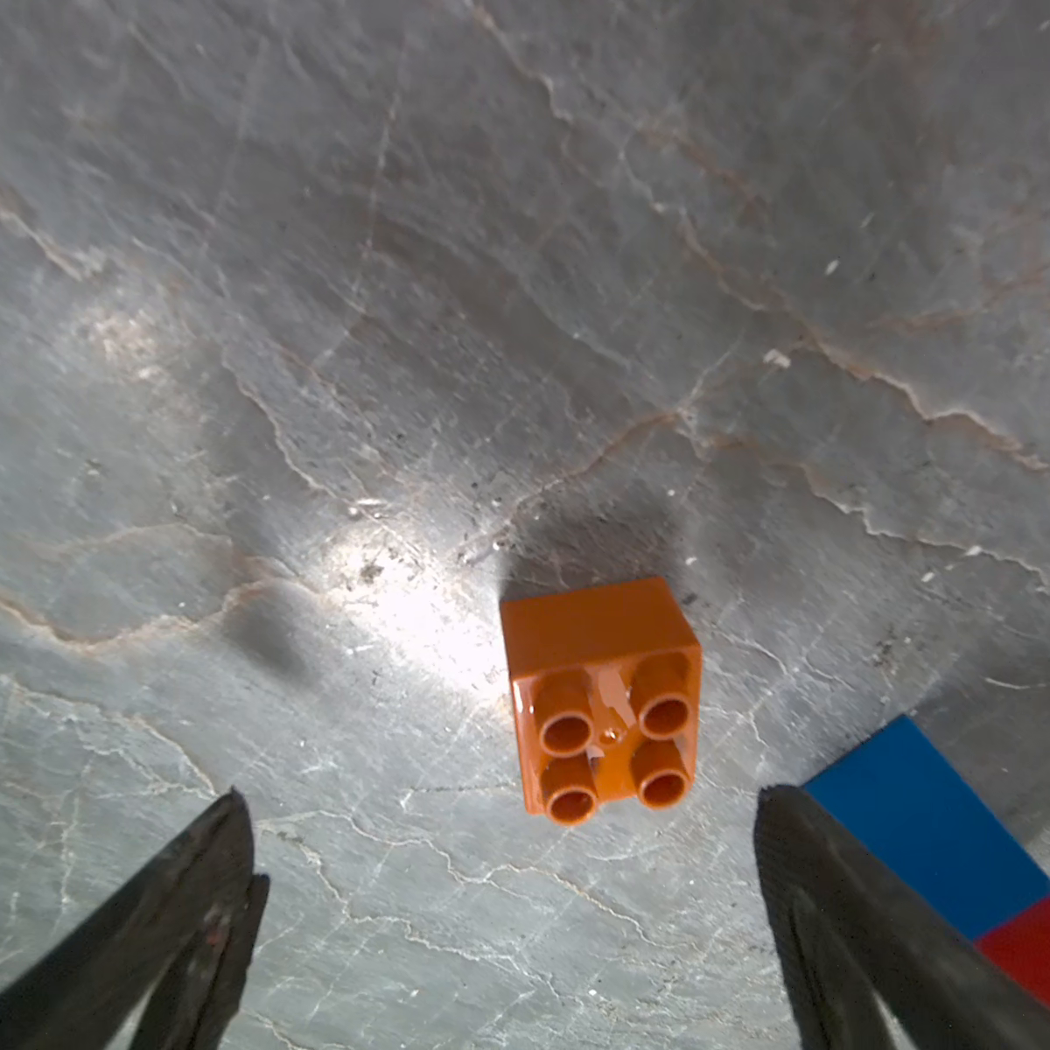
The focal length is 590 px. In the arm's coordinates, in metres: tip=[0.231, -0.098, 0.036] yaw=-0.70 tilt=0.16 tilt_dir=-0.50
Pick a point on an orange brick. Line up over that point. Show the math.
Orange brick: pixel (604, 701)
Spot straight below the gripper: (489, 708)
Error right in the image ≈ 0.017 m
Error up in the image ≈ 0.018 m
Image right, in the arm's axes = (cos(yaw), sin(yaw)) = (cos(-0.70), sin(-0.70)) = (0.765, -0.644)
Image up, in the arm's axes = (-sin(yaw), cos(yaw)) = (0.644, 0.765)
Move = error right * image right + error up * image up = 0.017 * (0.765, -0.644) + 0.018 * (0.644, 0.765) = (0.025, 0.003) m
New position = tip + move = (0.231, -0.098) + (0.025, 0.003) = (0.256, -0.095) m
Length of the move = sqrt(0.025^2 + 0.003^2) = 0.025 m
Already lined up (within 0.02 m)? 0.025 >= 0.02, so no
